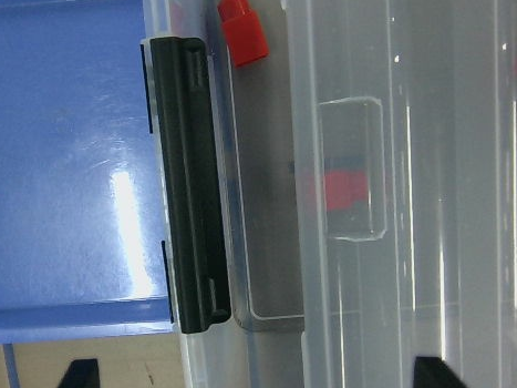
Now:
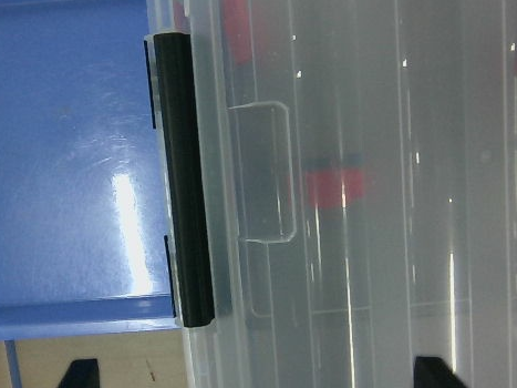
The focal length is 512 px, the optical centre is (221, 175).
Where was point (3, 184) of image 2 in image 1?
[1, 187]
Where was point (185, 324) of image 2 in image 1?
[182, 329]
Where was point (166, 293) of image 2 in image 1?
[164, 296]
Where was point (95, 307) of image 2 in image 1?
[93, 310]
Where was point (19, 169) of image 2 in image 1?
[16, 171]
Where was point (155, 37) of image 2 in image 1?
[151, 41]
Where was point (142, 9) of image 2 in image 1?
[139, 12]
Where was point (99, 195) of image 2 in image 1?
[96, 198]
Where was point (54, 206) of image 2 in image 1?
[52, 209]
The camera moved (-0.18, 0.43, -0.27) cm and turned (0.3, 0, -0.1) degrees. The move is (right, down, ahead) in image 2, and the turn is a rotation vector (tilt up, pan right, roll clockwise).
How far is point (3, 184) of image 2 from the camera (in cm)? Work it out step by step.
Same point in image 1: (1, 187)
Lens distortion: small
With the camera's turn undone = (1, 187) rotated by (-0.3, 0, 0.1) degrees = (1, 189)
Parallax in y = 189 - 184 = 5 px, too small to triangulate
Depth by eye ~ 48.9 cm
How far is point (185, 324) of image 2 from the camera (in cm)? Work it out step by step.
Same point in image 1: (182, 329)
Lens distortion: small
With the camera's turn undone = (182, 329) rotated by (-0.3, 0, 0.1) degrees = (182, 332)
Parallax in y = 332 - 324 = 8 px, too small to triangulate
Depth by eye ~ 31.2 cm
